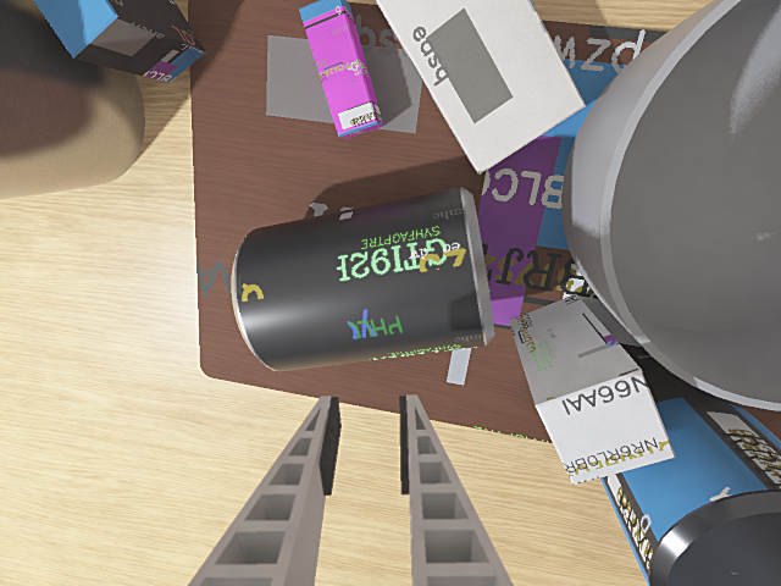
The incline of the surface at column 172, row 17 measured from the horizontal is 90°.
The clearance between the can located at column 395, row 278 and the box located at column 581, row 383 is 1.5 cm.
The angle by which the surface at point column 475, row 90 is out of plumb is 90°.
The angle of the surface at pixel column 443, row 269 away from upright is 75°.
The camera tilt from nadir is 20°.
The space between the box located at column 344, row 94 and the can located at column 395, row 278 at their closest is 3.6 cm.
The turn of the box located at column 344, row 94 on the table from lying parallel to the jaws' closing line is 74°.
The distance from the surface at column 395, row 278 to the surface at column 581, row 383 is 8.0 cm.
